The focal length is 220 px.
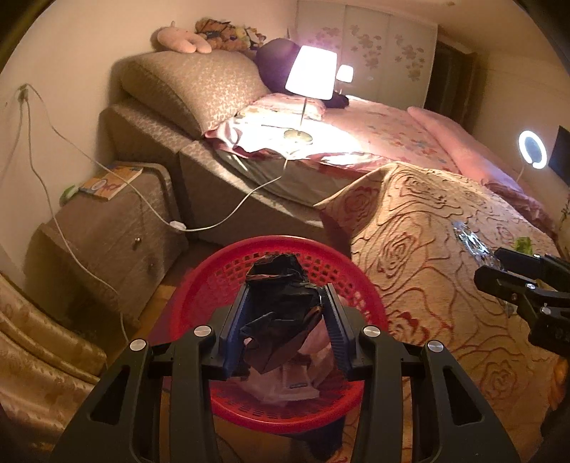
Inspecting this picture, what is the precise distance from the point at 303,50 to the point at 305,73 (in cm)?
8.4

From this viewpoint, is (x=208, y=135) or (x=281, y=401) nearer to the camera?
(x=281, y=401)

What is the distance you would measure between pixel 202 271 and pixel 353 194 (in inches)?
11.07

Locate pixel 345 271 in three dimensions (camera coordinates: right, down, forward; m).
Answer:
(0.069, 0.039, 0.240)

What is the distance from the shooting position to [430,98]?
8.600ft

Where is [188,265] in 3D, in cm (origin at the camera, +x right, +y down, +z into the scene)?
(-40.7, 11.9, 86.6)

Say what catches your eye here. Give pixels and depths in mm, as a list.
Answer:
- red basket [228, 285]: 248 mm
- book [110, 180]: 584 mm
- lit table lamp [310, 82]: 581 mm
- rose-patterned bedspread [428, 256]: 173 mm

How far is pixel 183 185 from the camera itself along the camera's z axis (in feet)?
2.40

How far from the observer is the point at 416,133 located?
1.10 m

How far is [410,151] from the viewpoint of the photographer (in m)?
0.80

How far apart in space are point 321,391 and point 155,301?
76.5 cm

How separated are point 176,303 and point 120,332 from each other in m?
0.71

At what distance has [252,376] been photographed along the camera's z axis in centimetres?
21.3

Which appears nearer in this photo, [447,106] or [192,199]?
[192,199]

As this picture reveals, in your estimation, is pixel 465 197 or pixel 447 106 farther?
pixel 447 106

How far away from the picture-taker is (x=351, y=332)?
75mm

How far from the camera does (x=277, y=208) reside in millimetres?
709

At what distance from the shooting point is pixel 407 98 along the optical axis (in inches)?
101.35
